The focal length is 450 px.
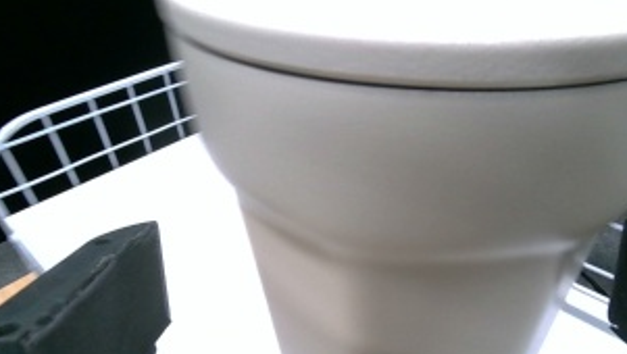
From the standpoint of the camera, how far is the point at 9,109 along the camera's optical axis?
1107mm

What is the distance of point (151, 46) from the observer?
48.43 inches

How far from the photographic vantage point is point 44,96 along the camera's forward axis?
113.7 centimetres

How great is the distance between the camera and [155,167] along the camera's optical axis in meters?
0.295

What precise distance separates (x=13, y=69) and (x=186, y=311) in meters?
1.111

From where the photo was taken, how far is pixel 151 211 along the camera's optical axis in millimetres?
259

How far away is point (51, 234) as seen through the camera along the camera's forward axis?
0.248 meters

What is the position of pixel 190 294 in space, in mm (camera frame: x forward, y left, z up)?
(209, 56, -54)

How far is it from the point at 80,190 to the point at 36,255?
0.054 m

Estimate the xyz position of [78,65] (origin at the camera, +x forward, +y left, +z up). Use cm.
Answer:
(115.1, 56.6, 26.8)

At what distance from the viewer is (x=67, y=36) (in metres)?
1.112

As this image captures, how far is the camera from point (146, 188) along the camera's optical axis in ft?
0.907

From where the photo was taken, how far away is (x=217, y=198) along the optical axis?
26.5cm

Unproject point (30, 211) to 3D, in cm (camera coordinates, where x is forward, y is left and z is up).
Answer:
(26.6, 15.9, -2.0)

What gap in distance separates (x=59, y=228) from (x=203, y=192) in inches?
3.01
